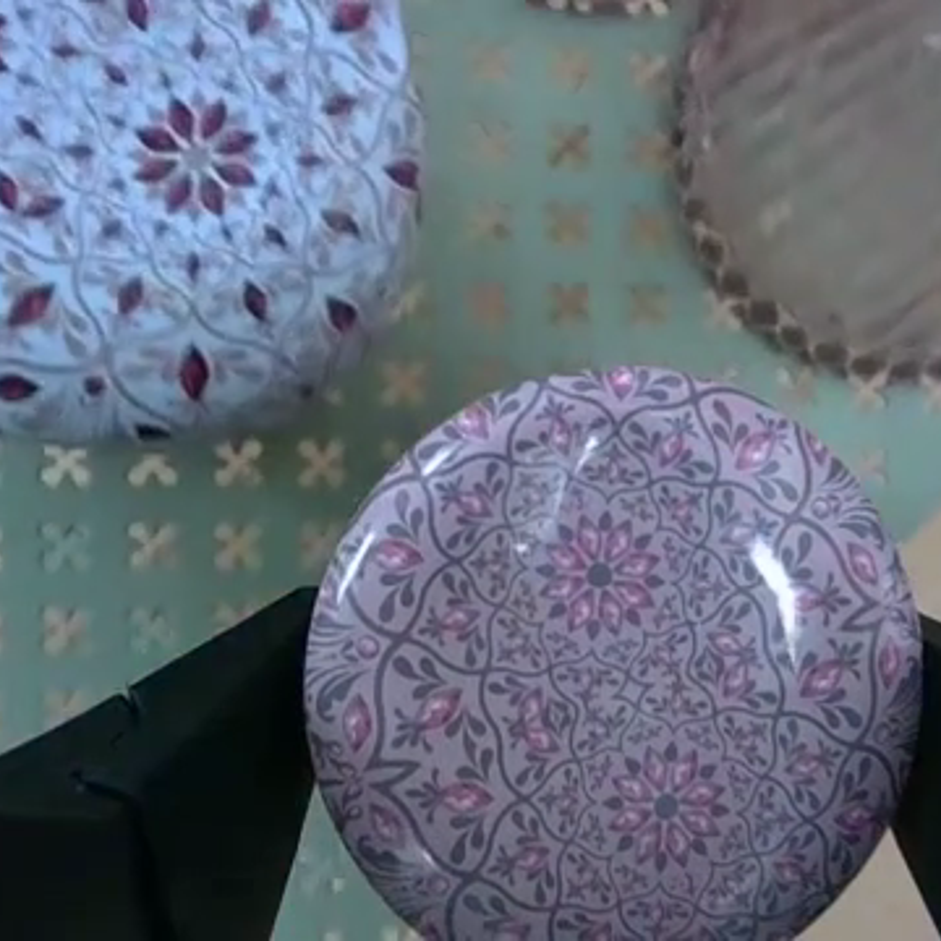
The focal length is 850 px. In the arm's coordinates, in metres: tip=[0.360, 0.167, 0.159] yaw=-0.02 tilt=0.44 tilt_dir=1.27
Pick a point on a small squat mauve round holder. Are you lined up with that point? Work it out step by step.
Small squat mauve round holder: at (615, 652)
Where the gripper would land: (589, 625)
Error right in the image ≈ -0.003 m
Error up in the image ≈ 0.000 m
Image right, in the arm's axes = (cos(yaw), sin(yaw)) = (cos(-0.02), sin(-0.02)) = (1.000, -0.020)
Image up, in the arm's axes = (-sin(yaw), cos(yaw)) = (0.020, 1.000)
Move = error right * image right + error up * image up = -0.003 * (1.000, -0.020) + 0.000 * (0.020, 1.000) = (-0.003, 0.000) m
New position = tip + move = (0.360, 0.167) + (-0.003, 0.000) = (0.357, 0.167) m
Distance to move = sqrt((-0.003)^2 + 0.000^2) = 0.003 m
Lined up (within 0.02 m)? 0.003 < 0.02, so yes
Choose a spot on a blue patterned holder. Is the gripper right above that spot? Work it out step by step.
Blue patterned holder: at (61, 194)
Where the gripper would land: (589, 625)
Error right in the image ≈ -0.054 m
Error up in the image ≈ 0.041 m
Image right, in the arm's axes = (cos(yaw), sin(yaw)) = (cos(-0.02), sin(-0.02)) = (1.000, -0.020)
Image up, in the arm's axes = (-sin(yaw), cos(yaw)) = (0.020, 1.000)
Move = error right * image right + error up * image up = -0.054 * (1.000, -0.020) + 0.041 * (0.020, 1.000) = (-0.053, 0.042) m
New position = tip + move = (0.360, 0.167) + (-0.053, 0.042) = (0.307, 0.209) m
Distance to move = sqrt((-0.053)^2 + 0.042^2) = 0.068 m
Lined up (within 0.02 m)? 0.068 >= 0.02, so no
